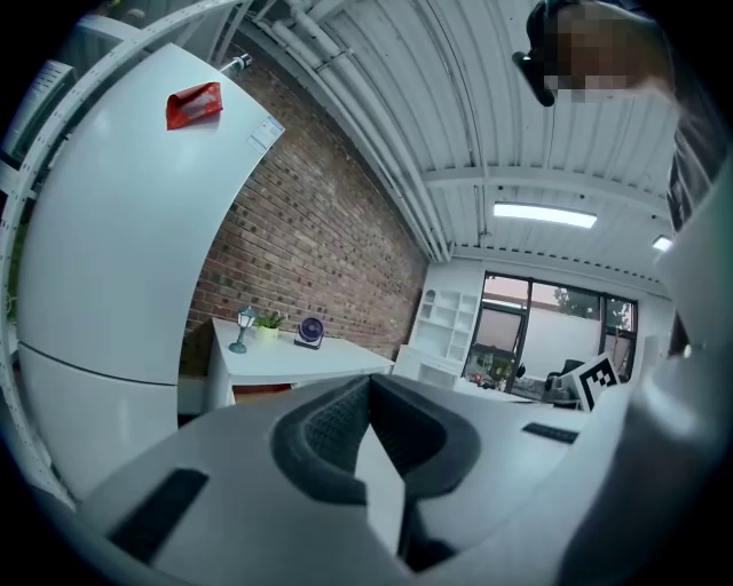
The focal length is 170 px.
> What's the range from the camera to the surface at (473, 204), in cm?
about 203.0 cm
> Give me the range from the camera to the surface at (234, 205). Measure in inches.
about 30.6 in
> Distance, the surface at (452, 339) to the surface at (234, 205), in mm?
about 3155 mm
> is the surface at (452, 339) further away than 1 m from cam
yep
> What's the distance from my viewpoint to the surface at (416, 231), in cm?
about 259.5 cm
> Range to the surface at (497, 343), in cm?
about 277.5 cm
